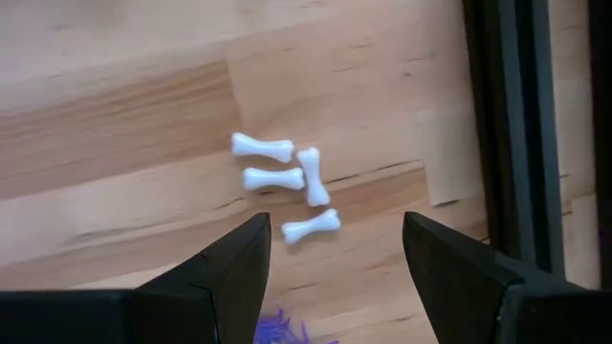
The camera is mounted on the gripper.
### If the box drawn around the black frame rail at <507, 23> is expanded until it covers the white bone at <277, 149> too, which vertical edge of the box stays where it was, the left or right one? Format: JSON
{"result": "right"}

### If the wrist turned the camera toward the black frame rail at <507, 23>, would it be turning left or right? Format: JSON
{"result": "right"}

